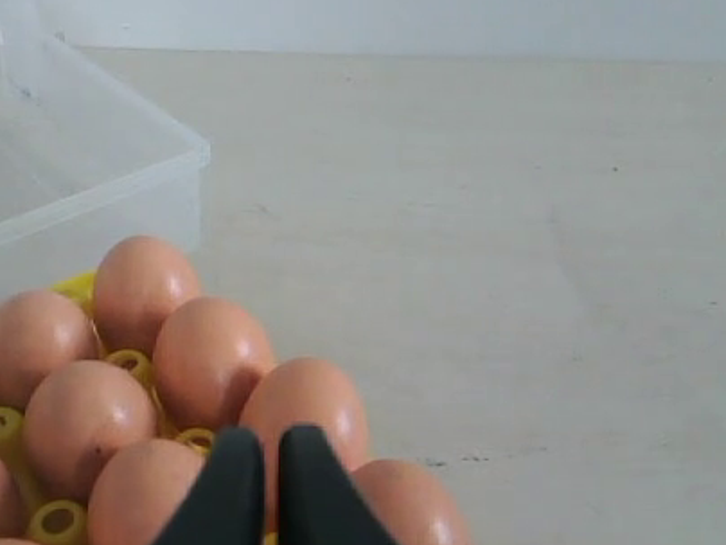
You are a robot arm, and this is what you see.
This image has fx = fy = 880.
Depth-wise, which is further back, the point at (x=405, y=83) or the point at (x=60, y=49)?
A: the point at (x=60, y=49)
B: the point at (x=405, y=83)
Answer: B
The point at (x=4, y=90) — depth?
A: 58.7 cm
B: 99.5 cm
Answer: A
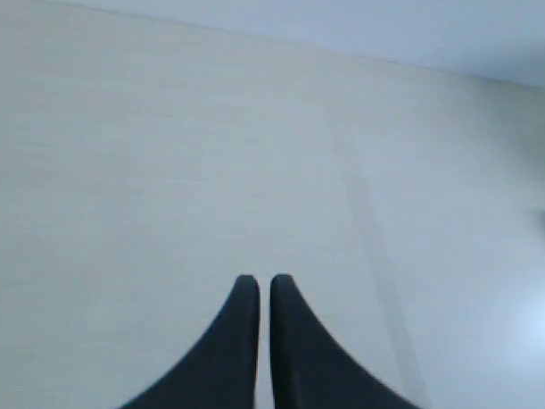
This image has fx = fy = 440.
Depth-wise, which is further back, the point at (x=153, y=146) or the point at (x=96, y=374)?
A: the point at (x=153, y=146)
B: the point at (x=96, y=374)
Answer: A
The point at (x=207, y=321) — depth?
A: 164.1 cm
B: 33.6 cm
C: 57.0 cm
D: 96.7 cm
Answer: B
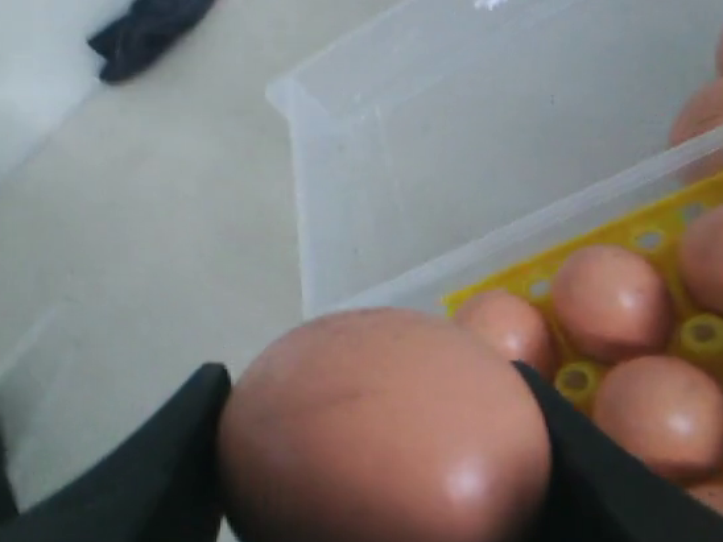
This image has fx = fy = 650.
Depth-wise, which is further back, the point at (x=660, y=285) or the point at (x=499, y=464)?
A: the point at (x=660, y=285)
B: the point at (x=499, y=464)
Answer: A
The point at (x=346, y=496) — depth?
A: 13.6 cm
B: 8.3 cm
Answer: B
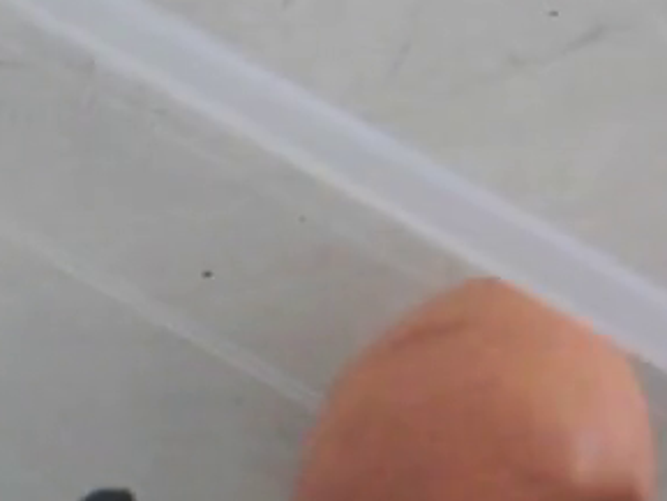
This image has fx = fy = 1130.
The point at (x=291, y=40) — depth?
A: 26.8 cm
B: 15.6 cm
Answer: B
